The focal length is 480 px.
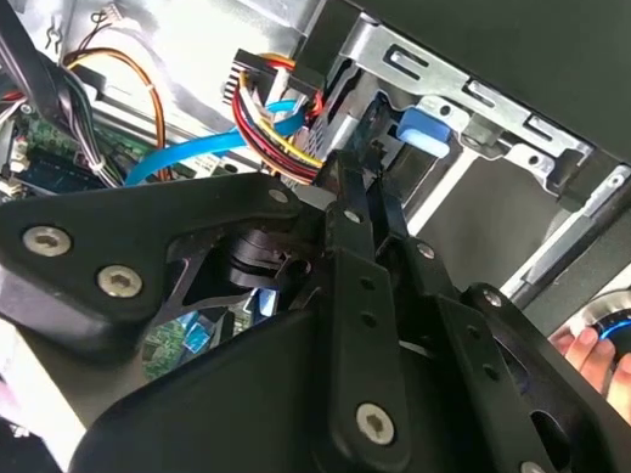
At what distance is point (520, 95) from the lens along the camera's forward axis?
0.413ft

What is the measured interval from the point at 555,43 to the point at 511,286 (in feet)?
0.29

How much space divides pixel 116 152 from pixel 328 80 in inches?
4.57

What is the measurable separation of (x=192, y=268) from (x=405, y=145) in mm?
88

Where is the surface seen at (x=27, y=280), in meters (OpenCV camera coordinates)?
(-0.038, 0.006, 0.064)

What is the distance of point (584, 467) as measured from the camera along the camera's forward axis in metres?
0.09

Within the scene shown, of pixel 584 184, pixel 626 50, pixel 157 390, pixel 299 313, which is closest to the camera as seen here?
pixel 157 390

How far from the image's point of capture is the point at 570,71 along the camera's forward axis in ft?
0.40

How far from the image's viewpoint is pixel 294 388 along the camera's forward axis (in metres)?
0.07

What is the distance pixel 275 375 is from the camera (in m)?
0.07

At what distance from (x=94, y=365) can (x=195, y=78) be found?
10.10 inches

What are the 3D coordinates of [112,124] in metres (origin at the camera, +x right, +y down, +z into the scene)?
(-0.128, -0.071, 0.304)

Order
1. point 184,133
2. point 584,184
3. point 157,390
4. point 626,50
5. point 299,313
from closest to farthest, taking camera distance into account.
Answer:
1. point 157,390
2. point 299,313
3. point 626,50
4. point 584,184
5. point 184,133

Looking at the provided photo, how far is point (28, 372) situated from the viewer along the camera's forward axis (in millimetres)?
66

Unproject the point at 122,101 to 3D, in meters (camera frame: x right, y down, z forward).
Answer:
(-0.119, -0.083, 0.295)

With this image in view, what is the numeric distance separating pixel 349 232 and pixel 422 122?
0.172ft

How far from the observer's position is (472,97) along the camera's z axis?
0.13m

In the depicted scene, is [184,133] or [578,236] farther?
[184,133]

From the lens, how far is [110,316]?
0.07 metres

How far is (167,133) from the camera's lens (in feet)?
1.01

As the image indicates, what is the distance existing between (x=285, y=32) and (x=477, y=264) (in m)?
0.17

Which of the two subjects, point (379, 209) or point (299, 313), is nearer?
point (299, 313)
